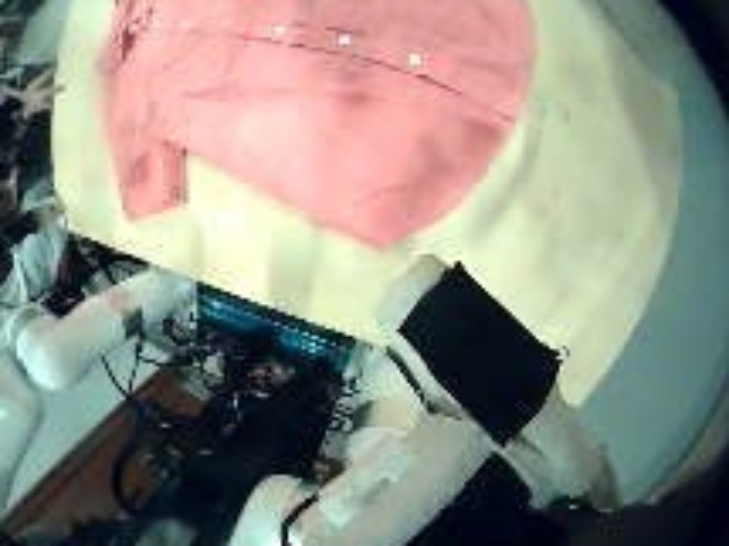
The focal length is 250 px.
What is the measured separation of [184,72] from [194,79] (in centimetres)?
2.4

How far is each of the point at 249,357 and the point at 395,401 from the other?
0.850 feet

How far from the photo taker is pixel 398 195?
0.927 feet

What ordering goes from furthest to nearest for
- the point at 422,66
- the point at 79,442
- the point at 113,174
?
the point at 79,442 → the point at 113,174 → the point at 422,66

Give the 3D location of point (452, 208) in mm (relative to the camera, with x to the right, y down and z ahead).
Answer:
(99, -70, 282)

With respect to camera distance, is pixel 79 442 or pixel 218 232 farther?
pixel 79 442

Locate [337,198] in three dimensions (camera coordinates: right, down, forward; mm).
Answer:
(-29, -86, 290)

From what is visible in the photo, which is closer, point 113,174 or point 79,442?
point 113,174

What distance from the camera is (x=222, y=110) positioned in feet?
0.842

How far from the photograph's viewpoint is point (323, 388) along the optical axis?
0.461m

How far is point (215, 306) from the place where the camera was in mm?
428

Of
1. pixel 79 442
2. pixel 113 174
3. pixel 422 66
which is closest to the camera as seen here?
pixel 422 66

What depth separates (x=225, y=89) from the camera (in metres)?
0.246

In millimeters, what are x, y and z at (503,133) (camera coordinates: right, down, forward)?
(155, -143, 245)

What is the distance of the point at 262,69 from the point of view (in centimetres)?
23.6

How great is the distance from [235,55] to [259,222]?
0.718ft

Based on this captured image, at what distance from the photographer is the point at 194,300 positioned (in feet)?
1.375

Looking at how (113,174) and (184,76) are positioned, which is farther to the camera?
(113,174)

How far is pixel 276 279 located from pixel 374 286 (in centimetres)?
13.5

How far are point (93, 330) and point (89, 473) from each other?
4.658 feet

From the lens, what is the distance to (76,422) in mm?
653

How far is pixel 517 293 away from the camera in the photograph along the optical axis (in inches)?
12.03

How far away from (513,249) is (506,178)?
0.259ft
